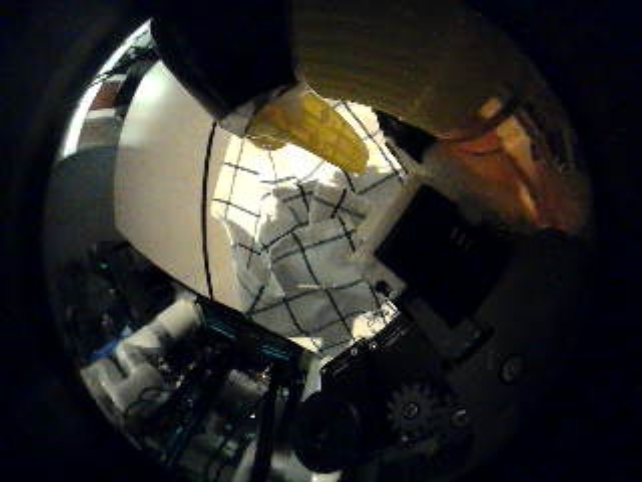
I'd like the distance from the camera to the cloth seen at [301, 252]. Approximately 18.0 cm.
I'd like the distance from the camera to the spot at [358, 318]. Approximately 19.0 cm.
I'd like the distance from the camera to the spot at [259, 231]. Approximately 19.8 cm.
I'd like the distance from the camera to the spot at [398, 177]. Approximately 16.2 cm.
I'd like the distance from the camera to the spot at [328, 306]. Approximately 18.8 cm.
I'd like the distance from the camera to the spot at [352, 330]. Approximately 19.8 cm.
